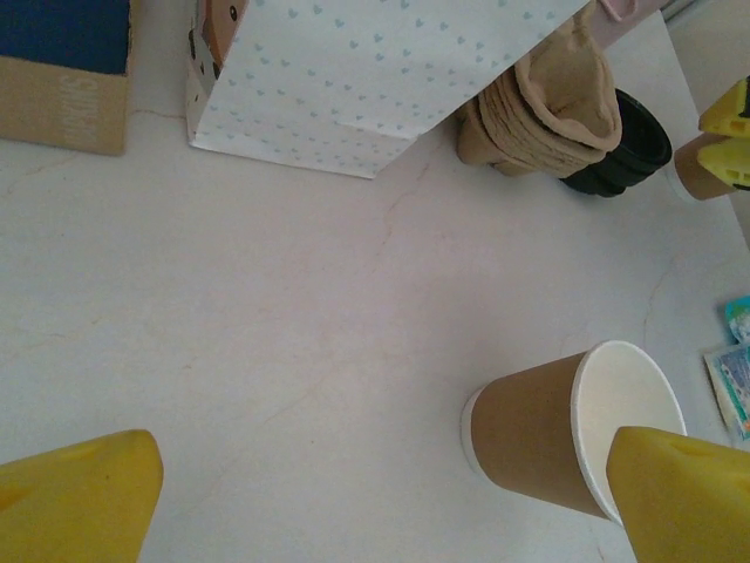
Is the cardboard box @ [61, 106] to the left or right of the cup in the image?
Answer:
Left
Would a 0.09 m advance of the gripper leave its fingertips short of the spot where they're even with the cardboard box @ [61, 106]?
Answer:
Yes
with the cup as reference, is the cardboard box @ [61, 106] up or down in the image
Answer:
Up
